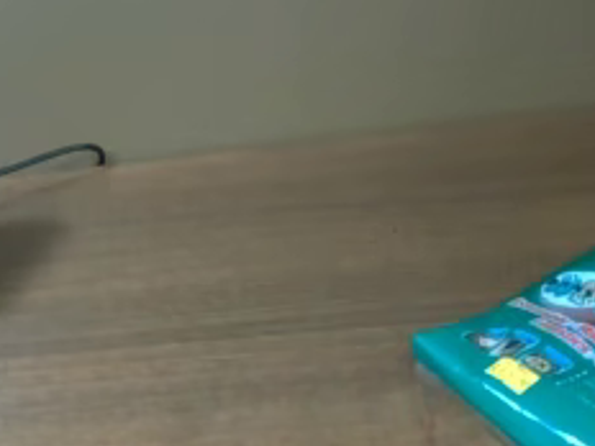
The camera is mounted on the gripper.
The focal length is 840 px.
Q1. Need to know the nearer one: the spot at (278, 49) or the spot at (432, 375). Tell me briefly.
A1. Going with the spot at (432, 375).

